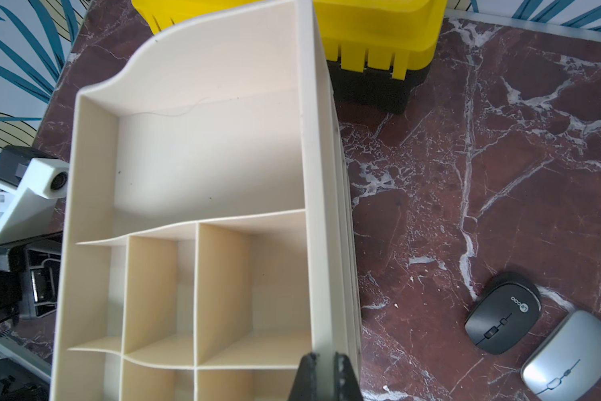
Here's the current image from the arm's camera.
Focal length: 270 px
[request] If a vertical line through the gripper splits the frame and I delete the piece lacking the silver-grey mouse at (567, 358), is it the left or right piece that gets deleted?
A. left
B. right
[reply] A. left
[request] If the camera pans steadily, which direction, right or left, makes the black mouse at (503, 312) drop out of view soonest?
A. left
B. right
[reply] A. left
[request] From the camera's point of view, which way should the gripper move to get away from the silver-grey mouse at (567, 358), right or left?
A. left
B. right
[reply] A. left
